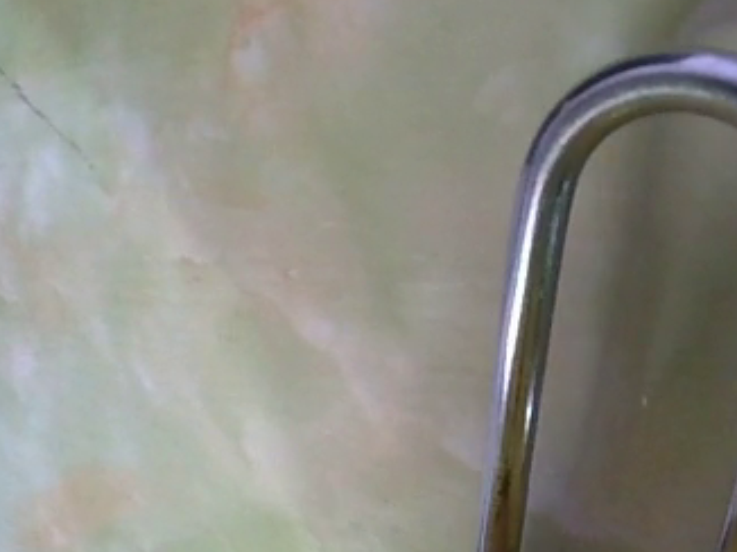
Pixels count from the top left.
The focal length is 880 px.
### Roughly how far is point (645, 523) from point (14, 179) in the actual scene? Roughly is fine.
about 13 centimetres

### What's the distance to point (322, 487) from the camera position? Roughly is fine.
about 12 centimetres

### So how far away from us is point (41, 528) in this picture? Roughly is fine.
about 21 centimetres

### Say how far point (489, 358) is from point (322, 487). Roughly is fine.
about 4 centimetres

